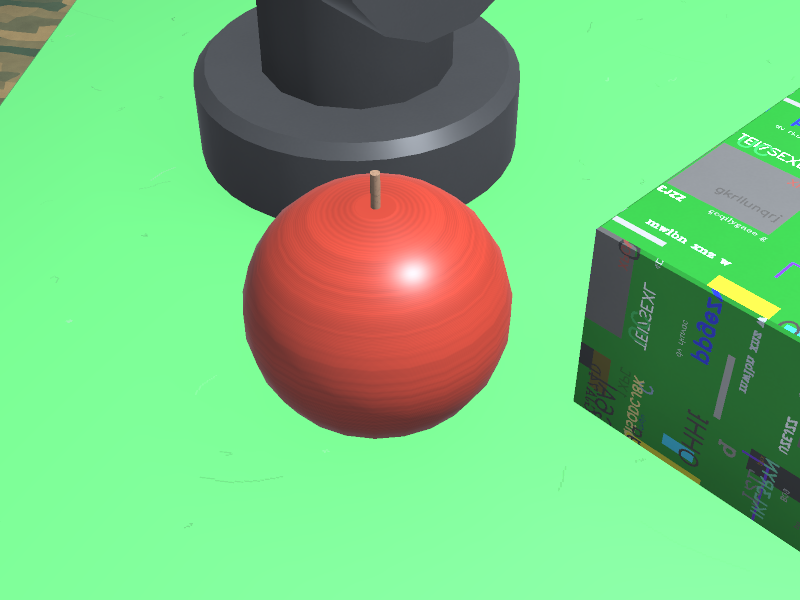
Note to self: check how much farther the surface at (451,171) is from the camera than the surface at (671,433).
Options: 3.5 cm | 15.4 cm | 7.3 cm | 32.5 cm
7.3 cm
Note to self: check how much farther the surface at (526,380) is from the camera than the surface at (391,215).
Options: 4.9 cm | 8.6 cm
4.9 cm
what depth is the surface at (641,559) at
Options: 16.3 cm | 29.9 cm | 8.9 cm | 54.7 cm
29.9 cm
